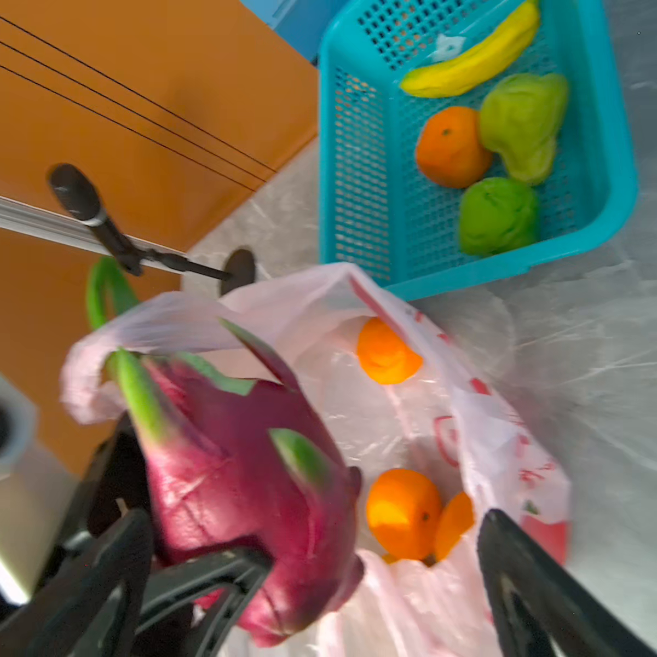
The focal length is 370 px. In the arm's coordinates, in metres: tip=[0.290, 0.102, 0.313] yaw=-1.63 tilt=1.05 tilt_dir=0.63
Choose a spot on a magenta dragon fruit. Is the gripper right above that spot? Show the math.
Magenta dragon fruit: at (250, 477)
Where the gripper would land: (588, 457)
Gap right in the image ≈ -0.046 m
Gap up in the image ≈ 0.006 m (measured in the arm's xy plane; from this camera angle, the point appears below the landing spot)
Image right, in the arm's axes = (cos(yaw), sin(yaw)) = (cos(-1.63), sin(-1.63)) = (-0.059, -0.998)
Image up, in the arm's axes = (-sin(yaw), cos(yaw)) = (0.998, -0.059)
Move = gap right × image right + gap up × image up = -0.046 × (-0.059, -0.998) + 0.006 × (0.998, -0.059) = (0.009, 0.046) m
Goal = tip + move = (0.290, 0.102) + (0.009, 0.046) = (0.299, 0.148) m
Length of the move = √(0.009² + 0.046²) = 0.047 m
Lined up (within 0.02 m)? 0.047 ≥ 0.02, so no
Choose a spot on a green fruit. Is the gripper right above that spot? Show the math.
Green fruit: at (498, 203)
Where the gripper would land: (588, 457)
Gap right in the image ≈ -0.017 m
Gap up in the image ≈ 0.192 m
Image right, in the arm's axes = (cos(yaw), sin(yaw)) = (cos(-1.63), sin(-1.63)) = (-0.059, -0.998)
Image up, in the arm's axes = (-sin(yaw), cos(yaw)) = (0.998, -0.059)
Move = gap right × image right + gap up × image up = -0.017 × (-0.059, -0.998) + 0.192 × (0.998, -0.059) = (0.193, 0.006) m
Goal = tip + move = (0.290, 0.102) + (0.193, 0.006) = (0.483, 0.108) m
Length of the move = √(0.193² + 0.006²) = 0.193 m
Lined up (within 0.02 m)? 0.193 ≥ 0.02, so no
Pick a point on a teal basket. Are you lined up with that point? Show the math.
Teal basket: at (388, 215)
Where the gripper would land: (588, 457)
Gap right in the image ≈ -0.159 m
Gap up in the image ≈ 0.262 m
Image right, in the arm's axes = (cos(yaw), sin(yaw)) = (cos(-1.63), sin(-1.63)) = (-0.059, -0.998)
Image up, in the arm's axes = (-sin(yaw), cos(yaw)) = (0.998, -0.059)
Move = gap right × image right + gap up × image up = -0.159 × (-0.059, -0.998) + 0.262 × (0.998, -0.059) = (0.271, 0.143) m
Goal = tip + move = (0.290, 0.102) + (0.271, 0.143) = (0.561, 0.245) m
Length of the move = √(0.271² + 0.143²) = 0.306 m
Lined up (within 0.02 m)? 0.306 ≥ 0.02, so no
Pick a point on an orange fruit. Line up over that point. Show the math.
Orange fruit: at (454, 160)
Where the gripper would land: (588, 457)
Gap right in the image ≈ -0.056 m
Gap up in the image ≈ 0.262 m
Image right, in the arm's axes = (cos(yaw), sin(yaw)) = (cos(-1.63), sin(-1.63)) = (-0.059, -0.998)
Image up, in the arm's axes = (-sin(yaw), cos(yaw)) = (0.998, -0.059)
Move = gap right × image right + gap up × image up = -0.056 × (-0.059, -0.998) + 0.262 × (0.998, -0.059) = (0.265, 0.040) m
Goal = tip + move = (0.290, 0.102) + (0.265, 0.040) = (0.555, 0.142) m
Length of the move = √(0.265² + 0.040²) = 0.268 m
Lined up to begin with (within 0.02 m)? 0.268 ≥ 0.02, so no
